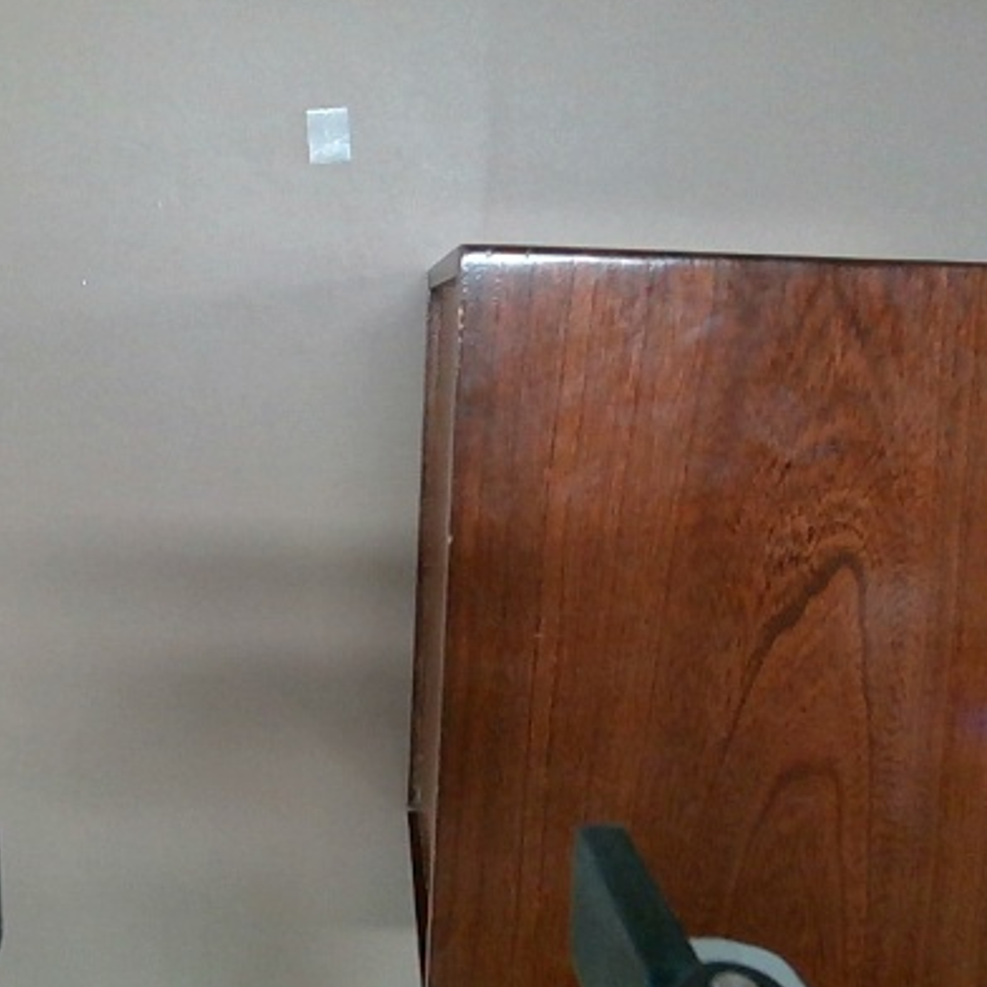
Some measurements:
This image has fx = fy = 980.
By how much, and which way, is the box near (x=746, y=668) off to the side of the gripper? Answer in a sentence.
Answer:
The side-to-side move that centers the gripper on the box near (x=746, y=668) is 6.6 inches to the right.
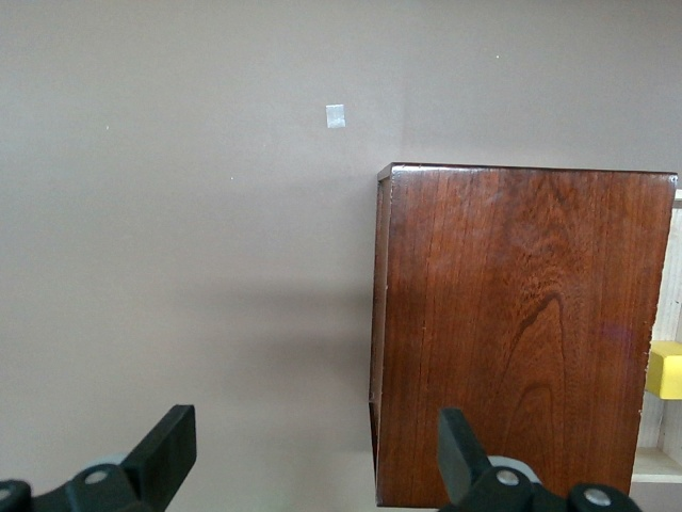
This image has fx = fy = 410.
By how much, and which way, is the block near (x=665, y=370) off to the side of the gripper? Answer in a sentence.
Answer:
The side-to-side move that centers the gripper on the block near (x=665, y=370) is 13.8 inches to the right.
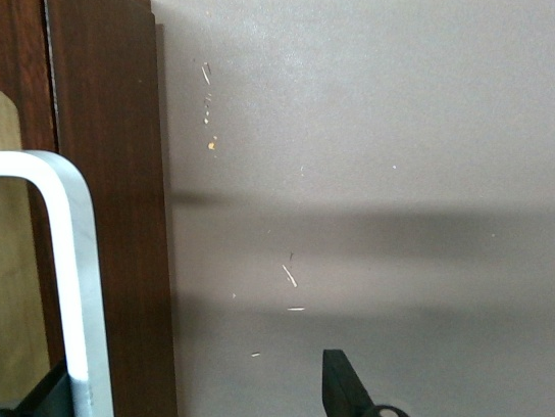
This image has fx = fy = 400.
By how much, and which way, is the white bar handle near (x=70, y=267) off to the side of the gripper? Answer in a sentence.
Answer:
The side-to-side move that centers the gripper on the white bar handle near (x=70, y=267) is 1.5 inches to the left.
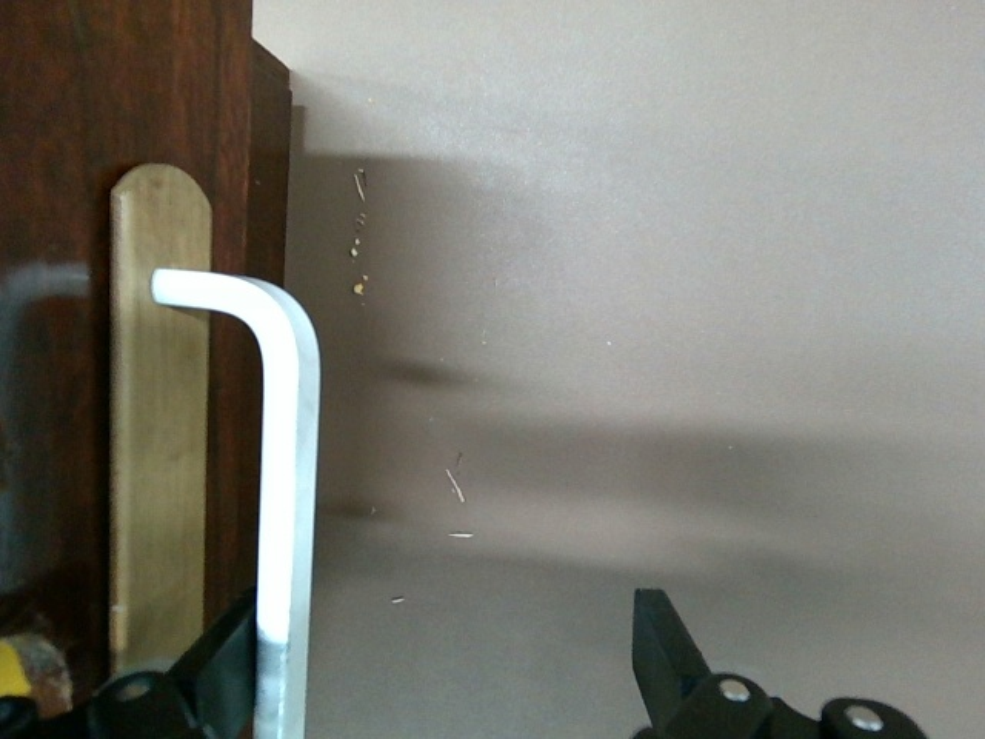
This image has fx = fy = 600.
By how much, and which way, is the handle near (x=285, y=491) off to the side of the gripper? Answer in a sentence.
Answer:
The side-to-side move that centers the gripper on the handle near (x=285, y=491) is 1.4 inches to the left.
